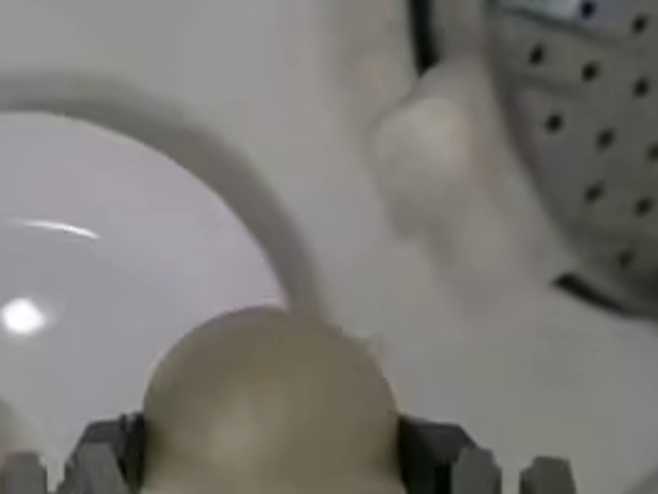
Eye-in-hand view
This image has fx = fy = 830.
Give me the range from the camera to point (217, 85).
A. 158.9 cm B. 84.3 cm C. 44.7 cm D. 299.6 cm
C.
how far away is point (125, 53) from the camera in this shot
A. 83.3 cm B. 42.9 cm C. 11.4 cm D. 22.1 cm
B.
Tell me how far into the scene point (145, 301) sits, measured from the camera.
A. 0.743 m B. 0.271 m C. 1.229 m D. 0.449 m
D.
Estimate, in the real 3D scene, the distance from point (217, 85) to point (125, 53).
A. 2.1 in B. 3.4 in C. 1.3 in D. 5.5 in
A.
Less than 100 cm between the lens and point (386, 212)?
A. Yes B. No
A.
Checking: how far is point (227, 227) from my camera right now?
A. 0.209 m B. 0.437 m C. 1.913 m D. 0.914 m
B.
